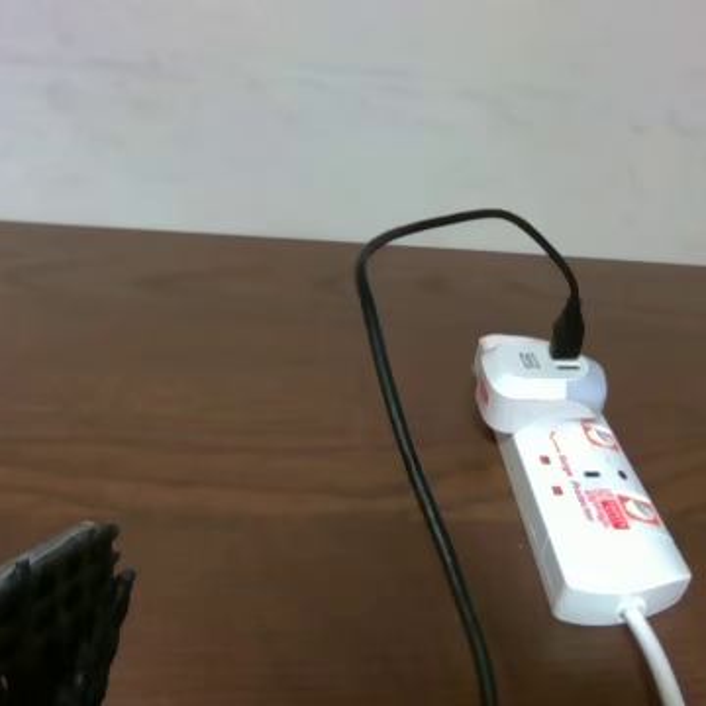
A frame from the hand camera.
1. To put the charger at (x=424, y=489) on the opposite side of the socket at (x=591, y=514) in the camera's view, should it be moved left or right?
Right
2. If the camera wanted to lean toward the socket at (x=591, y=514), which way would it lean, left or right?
Right
